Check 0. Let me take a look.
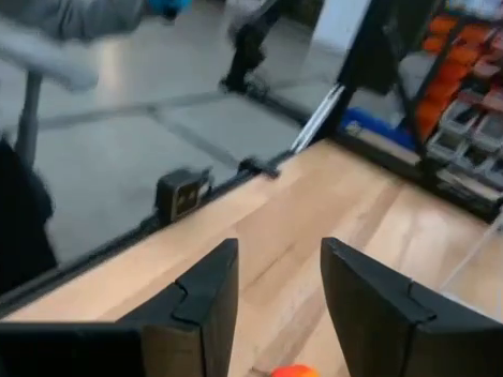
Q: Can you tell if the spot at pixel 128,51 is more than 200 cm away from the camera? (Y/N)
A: Y
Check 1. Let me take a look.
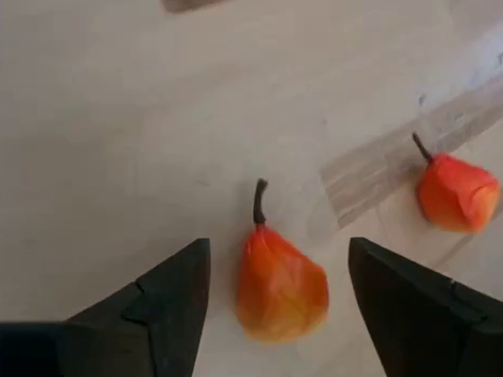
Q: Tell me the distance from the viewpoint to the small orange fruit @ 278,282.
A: 10.4 cm from the camera.
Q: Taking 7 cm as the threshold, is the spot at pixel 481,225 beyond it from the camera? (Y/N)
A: Y
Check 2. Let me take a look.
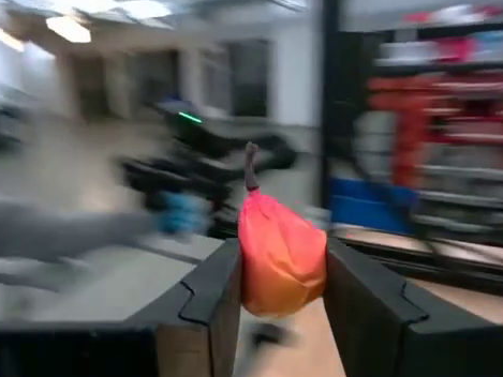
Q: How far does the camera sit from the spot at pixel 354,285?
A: Depth: 7.7 cm.
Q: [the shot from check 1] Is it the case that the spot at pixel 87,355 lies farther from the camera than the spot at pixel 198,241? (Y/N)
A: N
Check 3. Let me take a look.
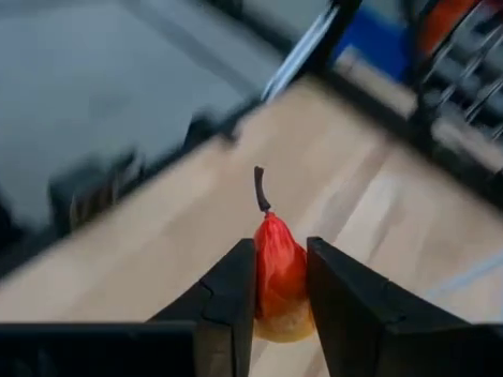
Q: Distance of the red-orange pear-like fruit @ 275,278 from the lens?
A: About 9.6 cm from the camera.
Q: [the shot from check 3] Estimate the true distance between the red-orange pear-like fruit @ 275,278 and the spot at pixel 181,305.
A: Close to 3.9 cm.
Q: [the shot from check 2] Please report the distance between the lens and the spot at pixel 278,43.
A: Maybe 499.3 cm.
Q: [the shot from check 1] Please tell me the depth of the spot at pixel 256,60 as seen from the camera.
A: That's 11.7 cm.
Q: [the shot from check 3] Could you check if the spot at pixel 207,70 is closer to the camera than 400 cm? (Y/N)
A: Y
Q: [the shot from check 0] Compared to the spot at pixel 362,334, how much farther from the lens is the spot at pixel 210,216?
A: The spot at pixel 210,216 is 33.8 cm farther back.
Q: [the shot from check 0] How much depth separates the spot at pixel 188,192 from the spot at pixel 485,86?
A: By about 158.3 cm.
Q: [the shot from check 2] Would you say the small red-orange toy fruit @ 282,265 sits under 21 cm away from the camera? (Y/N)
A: Y
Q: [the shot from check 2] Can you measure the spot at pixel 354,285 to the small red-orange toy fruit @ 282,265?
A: It's about 2.2 cm.
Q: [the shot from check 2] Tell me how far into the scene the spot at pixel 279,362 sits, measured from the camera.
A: 42.8 cm from the camera.
